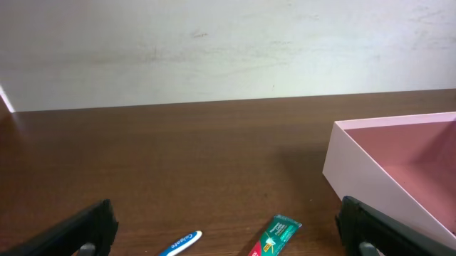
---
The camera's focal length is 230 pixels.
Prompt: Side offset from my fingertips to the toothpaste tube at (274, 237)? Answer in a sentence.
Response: The TCP must translate sideways to align with the toothpaste tube at (274, 237), by 5.2 cm right.

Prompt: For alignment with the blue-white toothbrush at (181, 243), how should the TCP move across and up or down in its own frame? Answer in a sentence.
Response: You point straight at the blue-white toothbrush at (181, 243) after moving 5.1 cm left and 15.6 cm down.

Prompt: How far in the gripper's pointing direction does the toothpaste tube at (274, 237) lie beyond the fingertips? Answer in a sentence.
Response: Ignoring sideways offset, the toothpaste tube at (274, 237) is ahead of the fingertips along the tool axis by 10.5 cm.

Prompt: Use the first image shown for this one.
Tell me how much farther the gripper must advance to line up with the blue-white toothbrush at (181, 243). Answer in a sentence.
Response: The approach-axis offset between the TCP and the blue-white toothbrush at (181, 243) is 10.2 cm.

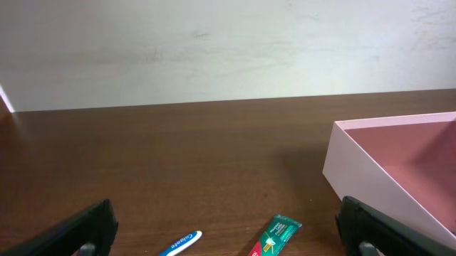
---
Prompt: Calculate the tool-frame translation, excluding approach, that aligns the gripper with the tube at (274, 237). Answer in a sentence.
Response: Depth aside, aligning with the tube at (274, 237) needs a move of 5.3 cm right and 14.8 cm down.

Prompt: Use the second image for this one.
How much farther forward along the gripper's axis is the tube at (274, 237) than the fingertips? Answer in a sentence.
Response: The remaining forward travel before the fingers are even with the tube at (274, 237) is 10.5 cm.

